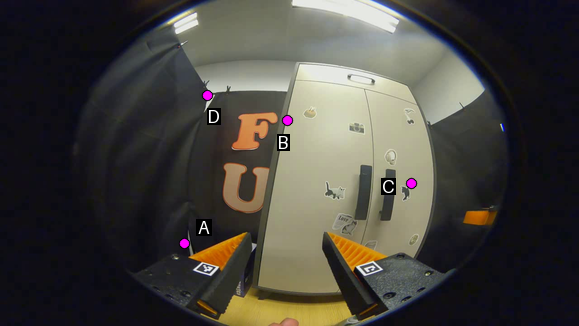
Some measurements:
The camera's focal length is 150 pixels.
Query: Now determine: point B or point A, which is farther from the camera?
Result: Between point B and point A, the more distant from the lens is point A.
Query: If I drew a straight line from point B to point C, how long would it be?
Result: As the crow flies, point B to point C is 40.9 centimetres.
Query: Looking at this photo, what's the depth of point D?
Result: The image puts point D at a depth of 103.0 centimetres.
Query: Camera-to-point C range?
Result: Point C is at a depth of 30.1 centimetres.
